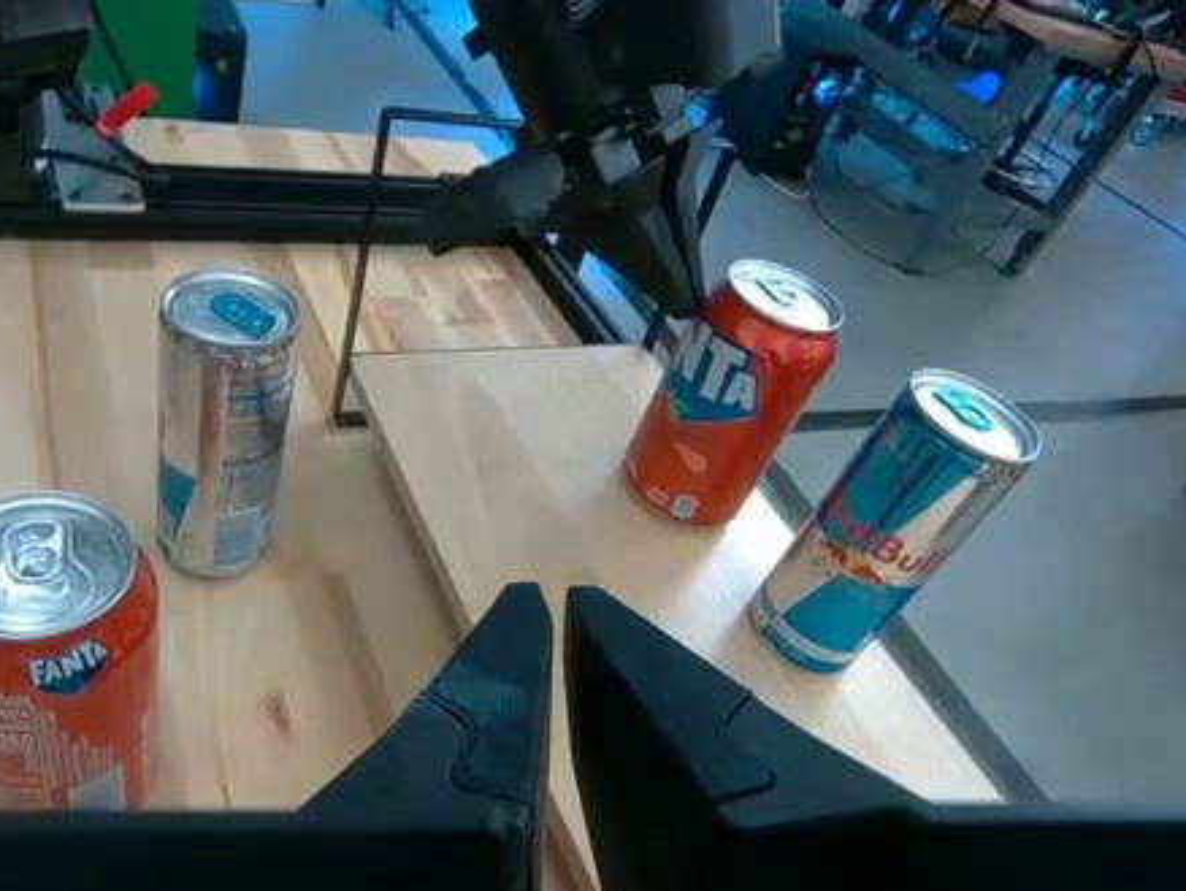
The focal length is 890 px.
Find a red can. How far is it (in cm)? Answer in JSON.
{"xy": [751, 361], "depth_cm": 38.2}
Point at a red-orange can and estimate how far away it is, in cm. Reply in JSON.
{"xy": [36, 605], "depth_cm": 23.8}
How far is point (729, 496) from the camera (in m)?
0.432
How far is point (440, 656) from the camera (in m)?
0.407
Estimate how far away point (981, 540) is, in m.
2.108
